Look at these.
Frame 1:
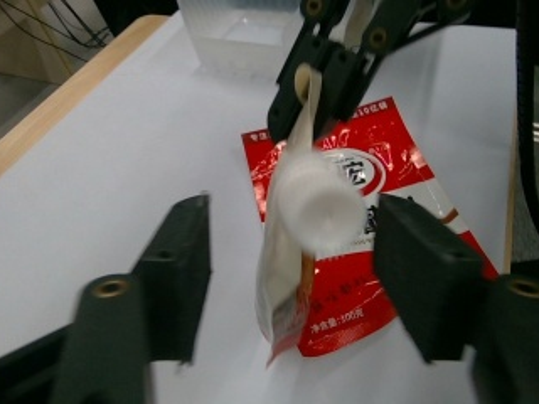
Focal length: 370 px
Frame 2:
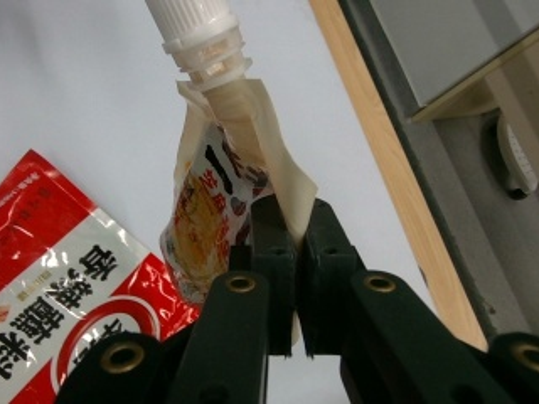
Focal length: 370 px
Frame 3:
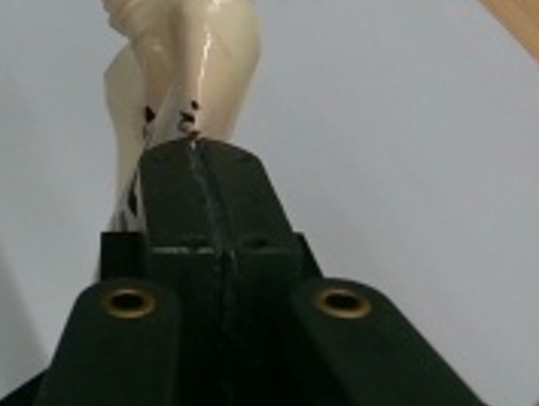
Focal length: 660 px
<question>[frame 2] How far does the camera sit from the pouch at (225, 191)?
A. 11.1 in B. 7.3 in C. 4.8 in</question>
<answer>C</answer>
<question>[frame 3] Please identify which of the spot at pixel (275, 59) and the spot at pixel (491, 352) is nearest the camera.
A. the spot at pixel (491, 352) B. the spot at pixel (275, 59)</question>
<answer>A</answer>
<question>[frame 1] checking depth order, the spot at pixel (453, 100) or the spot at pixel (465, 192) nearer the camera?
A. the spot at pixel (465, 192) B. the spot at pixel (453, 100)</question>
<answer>A</answer>
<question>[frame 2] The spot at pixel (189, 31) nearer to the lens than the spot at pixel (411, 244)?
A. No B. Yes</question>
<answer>B</answer>
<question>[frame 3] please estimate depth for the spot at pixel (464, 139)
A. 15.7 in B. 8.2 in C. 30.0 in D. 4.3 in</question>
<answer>A</answer>
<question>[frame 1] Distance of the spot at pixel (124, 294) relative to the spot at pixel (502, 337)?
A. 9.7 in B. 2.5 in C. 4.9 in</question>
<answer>B</answer>
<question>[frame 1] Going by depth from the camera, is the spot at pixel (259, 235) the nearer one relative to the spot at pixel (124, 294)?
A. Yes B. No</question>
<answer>B</answer>
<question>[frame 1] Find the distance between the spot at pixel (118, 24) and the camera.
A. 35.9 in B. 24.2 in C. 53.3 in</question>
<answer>C</answer>
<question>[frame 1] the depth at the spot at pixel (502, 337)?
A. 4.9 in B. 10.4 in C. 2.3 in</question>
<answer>C</answer>
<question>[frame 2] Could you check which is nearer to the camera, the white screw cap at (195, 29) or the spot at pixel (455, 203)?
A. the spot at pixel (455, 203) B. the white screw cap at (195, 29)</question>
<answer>B</answer>
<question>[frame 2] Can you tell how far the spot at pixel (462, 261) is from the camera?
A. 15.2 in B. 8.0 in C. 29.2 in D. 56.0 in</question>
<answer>D</answer>
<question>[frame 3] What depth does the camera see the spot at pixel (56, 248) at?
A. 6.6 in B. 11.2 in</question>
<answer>B</answer>
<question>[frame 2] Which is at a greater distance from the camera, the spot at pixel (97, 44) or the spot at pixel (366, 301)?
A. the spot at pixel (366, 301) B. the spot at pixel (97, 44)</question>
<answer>B</answer>
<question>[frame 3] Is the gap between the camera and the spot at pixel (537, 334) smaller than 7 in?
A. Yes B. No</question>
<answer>B</answer>
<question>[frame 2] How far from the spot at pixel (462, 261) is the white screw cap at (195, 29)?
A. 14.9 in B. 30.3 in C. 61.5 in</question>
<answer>C</answer>
